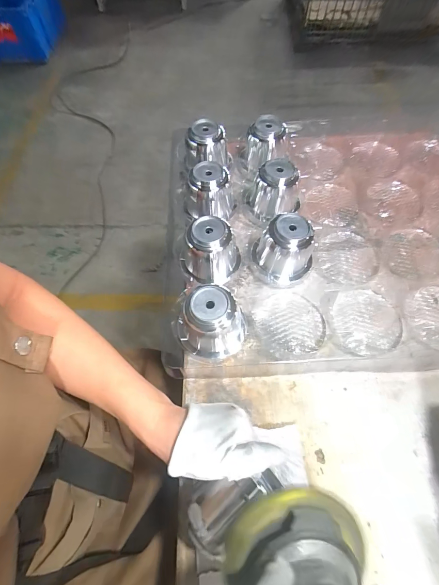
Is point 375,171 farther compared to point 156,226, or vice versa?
point 156,226

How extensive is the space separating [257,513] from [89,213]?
1530mm

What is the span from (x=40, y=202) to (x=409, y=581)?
6.130 feet

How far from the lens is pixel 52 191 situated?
157.4cm

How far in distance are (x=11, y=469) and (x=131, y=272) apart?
1167mm

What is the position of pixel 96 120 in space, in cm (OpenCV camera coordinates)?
(-78.3, -109.5, 188.5)

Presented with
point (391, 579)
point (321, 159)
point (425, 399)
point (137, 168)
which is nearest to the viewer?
point (391, 579)

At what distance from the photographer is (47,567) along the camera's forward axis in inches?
10.87

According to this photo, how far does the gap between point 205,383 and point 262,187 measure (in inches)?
11.92

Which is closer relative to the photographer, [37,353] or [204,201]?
[37,353]

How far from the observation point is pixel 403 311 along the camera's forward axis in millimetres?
421

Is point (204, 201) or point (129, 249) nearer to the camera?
point (204, 201)

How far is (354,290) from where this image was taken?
1.437 feet

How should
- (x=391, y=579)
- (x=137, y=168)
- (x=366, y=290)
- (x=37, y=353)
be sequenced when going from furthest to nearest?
(x=137, y=168) > (x=366, y=290) > (x=391, y=579) > (x=37, y=353)

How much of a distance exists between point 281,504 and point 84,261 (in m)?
1.335

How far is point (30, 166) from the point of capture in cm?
168.3

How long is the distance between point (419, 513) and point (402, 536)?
0.100ft

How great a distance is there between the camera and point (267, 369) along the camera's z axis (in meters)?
0.384

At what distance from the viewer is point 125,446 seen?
40.7 centimetres

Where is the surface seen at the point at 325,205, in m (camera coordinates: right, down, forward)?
(0.183, -0.151, 0.513)

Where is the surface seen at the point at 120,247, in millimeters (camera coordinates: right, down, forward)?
(-456, -207, 1360)

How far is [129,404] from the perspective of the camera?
0.930ft

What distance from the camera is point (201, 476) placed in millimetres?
255
